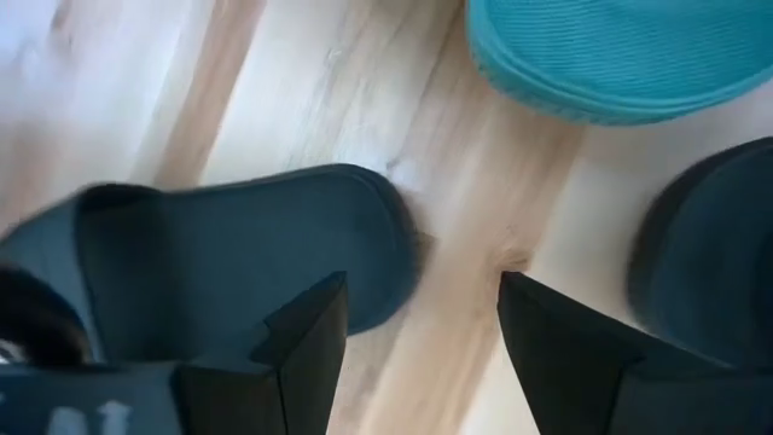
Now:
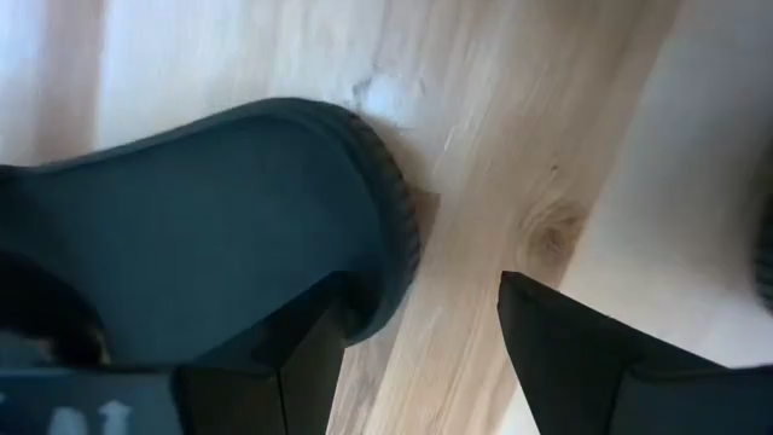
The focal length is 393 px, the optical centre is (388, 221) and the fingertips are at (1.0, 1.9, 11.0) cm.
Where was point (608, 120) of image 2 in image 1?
[542, 202]
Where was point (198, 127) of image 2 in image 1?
[290, 176]
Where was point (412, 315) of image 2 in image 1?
[410, 322]
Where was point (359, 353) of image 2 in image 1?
[367, 349]
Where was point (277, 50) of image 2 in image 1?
[340, 135]
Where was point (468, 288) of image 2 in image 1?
[450, 303]
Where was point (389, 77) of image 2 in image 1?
[410, 161]
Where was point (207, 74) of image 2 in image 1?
[290, 144]
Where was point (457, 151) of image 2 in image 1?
[448, 211]
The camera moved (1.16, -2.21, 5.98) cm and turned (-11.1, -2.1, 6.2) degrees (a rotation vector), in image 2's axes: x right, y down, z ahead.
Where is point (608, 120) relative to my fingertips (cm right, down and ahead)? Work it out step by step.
In image 1: (542, 202)
Lens distortion: small
With the camera's turn undone = (542, 202) rotated by (11.1, 2.1, -6.2) degrees = (557, 105)
Parallax in x = 557 - 608 = -51 px
Pixels from centre = 557 - 388 = 169 px
Depth = (focal length * move right - pixels from centre * move ahead) / parallax = (393 * 1.16 - 169 * 5.98) / (-51) = (455.88 - 1010.62) / (-51) = -554.74 / (-51) = 10.9 cm
Right of the camera = (x - centre x) * depth / focal length = (608 - 388) * 10.9 / 393 = 6.1 cm
Down from the camera = (y - centre y) * depth / focal length = (120 - 221) * 10.9 / 393 = -2.8 cm
Offset = (right, down, depth) - fingertips = (6.1, -2.8, 10.9) - (1.0, 1.9, 11.0) = (5.1, -4.7, -0.1) cm
Between the fingers? no
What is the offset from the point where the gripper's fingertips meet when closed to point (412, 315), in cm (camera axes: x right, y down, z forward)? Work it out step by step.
In image 1: (410, 322)
Lens distortion: small
With the camera's turn undone = (410, 322) rotated by (11.1, 2.1, -6.2) degrees = (430, 240)
Parallax in y = 240 - 315 = -75 px
Pixels from centre = 240 - 221 = 19 px
Depth = (focal length * move down - pixels from centre * move ahead) / parallax = (393 * (-2.21) - 19 * 5.98) / (-75) = (-868.53 - 113.62) / (-75) = -982.15 / (-75) = 13.1 cm
Right of the camera = (x - centre x) * depth / focal length = (412 - 388) * 13.1 / 393 = 0.8 cm
Down from the camera = (y - centre y) * depth / focal length = (315 - 221) * 13.1 / 393 = 3.1 cm
Offset = (right, down, depth) - fingertips = (0.8, 3.1, 13.1) - (1.0, 1.9, 11.0) = (-0.2, 1.2, 2.1) cm
Between the fingers? no
